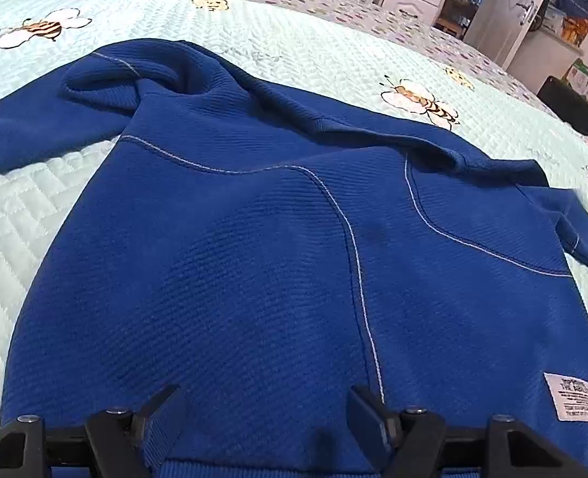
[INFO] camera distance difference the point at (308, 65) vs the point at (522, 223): 14.9 centimeters
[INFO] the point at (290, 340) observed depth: 19.6 centimeters
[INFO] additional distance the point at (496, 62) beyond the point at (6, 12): 213.4 centimeters
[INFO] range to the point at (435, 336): 23.1 centimeters
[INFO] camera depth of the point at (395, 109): 51.7 centimeters
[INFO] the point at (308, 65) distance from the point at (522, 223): 35.0 centimeters
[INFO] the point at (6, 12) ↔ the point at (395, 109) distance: 62.1 centimeters
